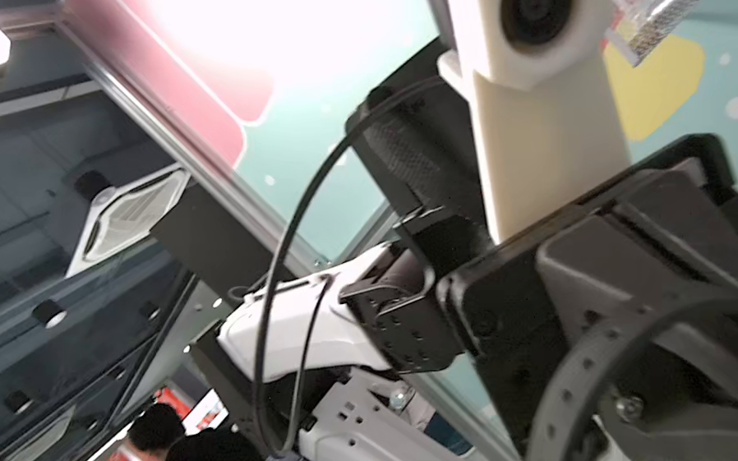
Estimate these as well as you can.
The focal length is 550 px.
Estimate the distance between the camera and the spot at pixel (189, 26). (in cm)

79.8

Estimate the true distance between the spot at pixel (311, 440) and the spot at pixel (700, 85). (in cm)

48.1

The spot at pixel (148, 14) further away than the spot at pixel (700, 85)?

Yes

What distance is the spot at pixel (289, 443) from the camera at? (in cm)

46.0

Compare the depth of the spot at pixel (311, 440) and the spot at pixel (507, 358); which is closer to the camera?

spot at pixel (507, 358)

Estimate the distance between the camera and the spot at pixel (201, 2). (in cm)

77.2

